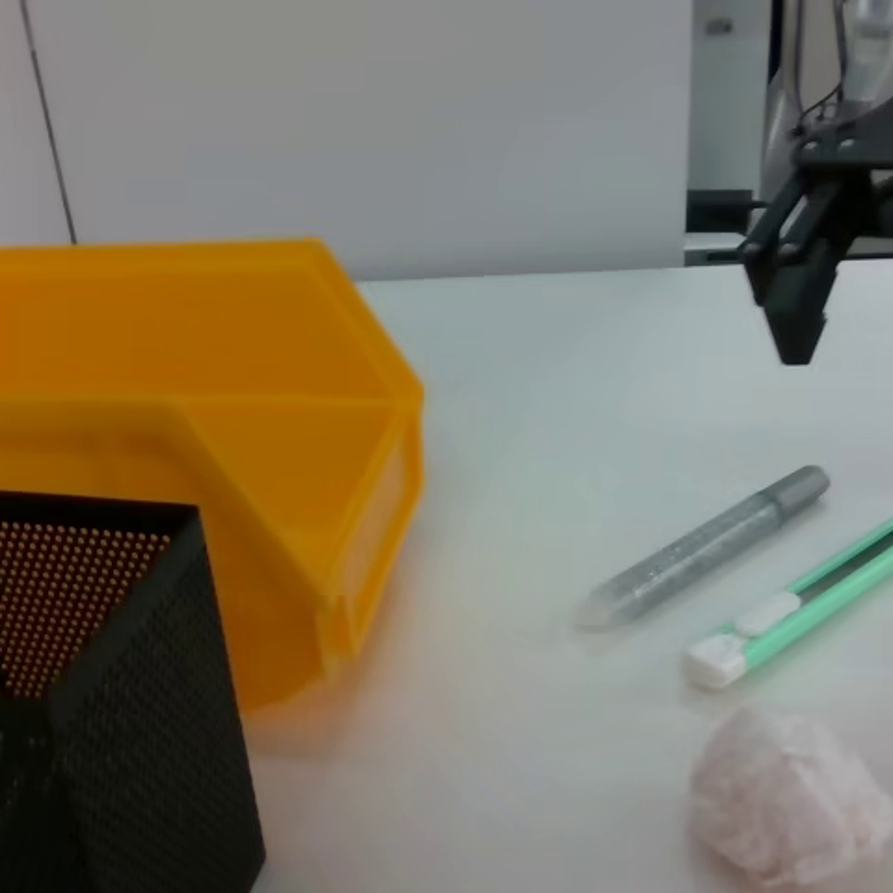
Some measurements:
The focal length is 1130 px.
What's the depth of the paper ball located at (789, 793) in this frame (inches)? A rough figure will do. about 11 inches
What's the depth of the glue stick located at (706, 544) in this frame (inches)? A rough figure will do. about 16 inches
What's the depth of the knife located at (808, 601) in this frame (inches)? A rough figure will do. about 14 inches
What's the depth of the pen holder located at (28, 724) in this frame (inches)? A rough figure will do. about 8 inches
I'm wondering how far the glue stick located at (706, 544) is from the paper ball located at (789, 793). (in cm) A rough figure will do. about 14 centimetres
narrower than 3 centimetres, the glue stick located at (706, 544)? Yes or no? yes
